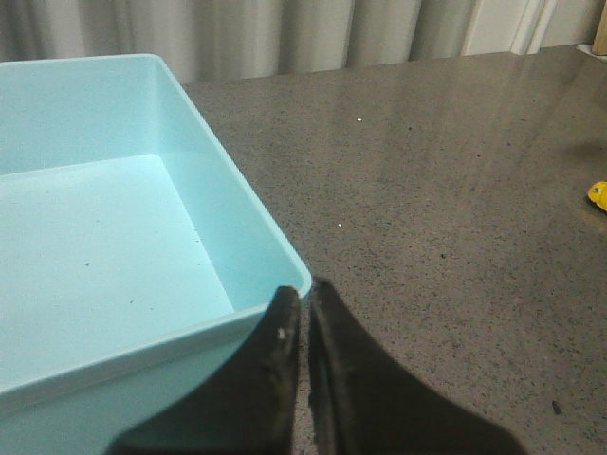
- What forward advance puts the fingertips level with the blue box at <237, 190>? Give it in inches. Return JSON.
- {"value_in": 6.4}
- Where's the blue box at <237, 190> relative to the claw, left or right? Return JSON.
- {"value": "left"}
